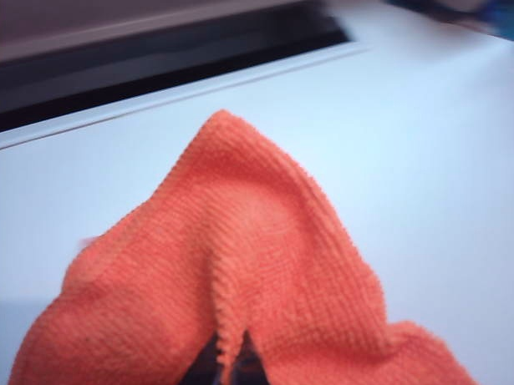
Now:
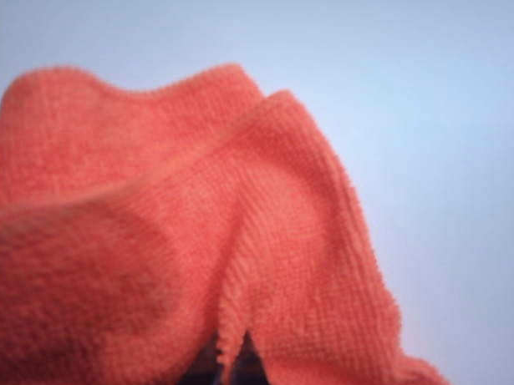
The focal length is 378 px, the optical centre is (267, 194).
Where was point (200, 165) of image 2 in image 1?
moved
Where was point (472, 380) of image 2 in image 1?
out of view
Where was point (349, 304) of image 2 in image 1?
moved
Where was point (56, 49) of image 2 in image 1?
out of view
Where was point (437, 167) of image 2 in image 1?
out of view
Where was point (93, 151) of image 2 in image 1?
out of view
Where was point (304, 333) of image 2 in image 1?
moved
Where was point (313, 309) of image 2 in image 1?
moved
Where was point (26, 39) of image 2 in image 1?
out of view
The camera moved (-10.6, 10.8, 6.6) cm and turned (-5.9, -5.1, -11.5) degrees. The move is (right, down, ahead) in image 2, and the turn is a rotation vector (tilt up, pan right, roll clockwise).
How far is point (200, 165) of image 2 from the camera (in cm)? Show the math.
Match in image 1: it moved, so can't triangulate
Depth by eye ≈ 12.5 cm
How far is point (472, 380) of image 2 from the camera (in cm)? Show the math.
Match in image 1: out of view, so can't triangulate
Depth by eye ≈ 12.8 cm
